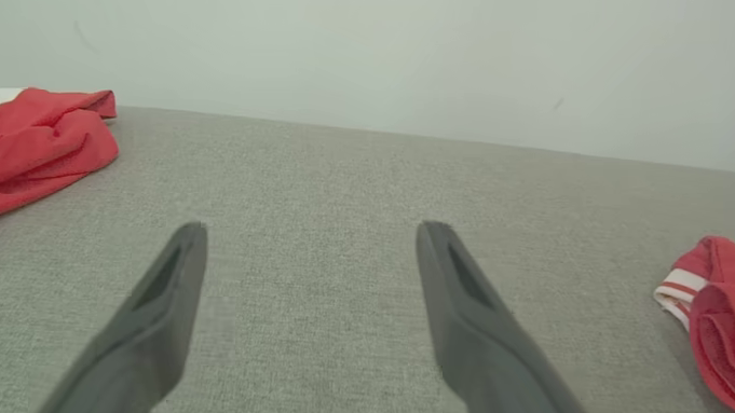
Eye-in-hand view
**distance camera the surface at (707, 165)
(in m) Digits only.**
0.711

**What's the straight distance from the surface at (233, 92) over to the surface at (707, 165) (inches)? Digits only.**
23.9

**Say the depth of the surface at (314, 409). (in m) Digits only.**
0.215

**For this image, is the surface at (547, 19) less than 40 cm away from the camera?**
no

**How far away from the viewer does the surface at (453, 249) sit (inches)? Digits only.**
4.0

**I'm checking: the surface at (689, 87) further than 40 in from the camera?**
no

